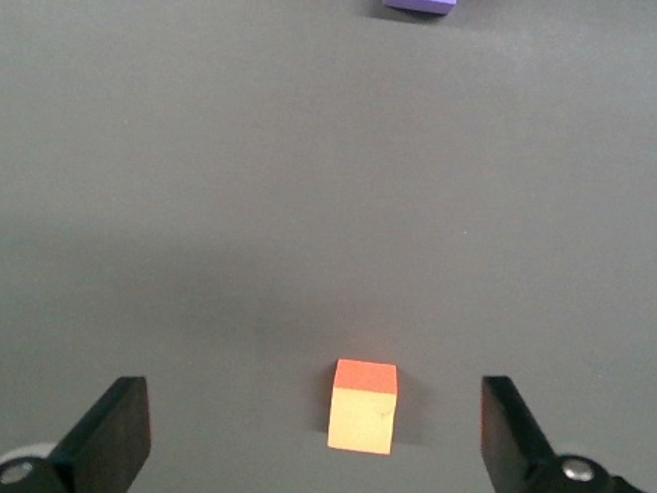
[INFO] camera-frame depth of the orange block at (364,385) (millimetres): 541
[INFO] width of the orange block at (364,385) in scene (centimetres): 5.8
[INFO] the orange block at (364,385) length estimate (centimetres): 8.4
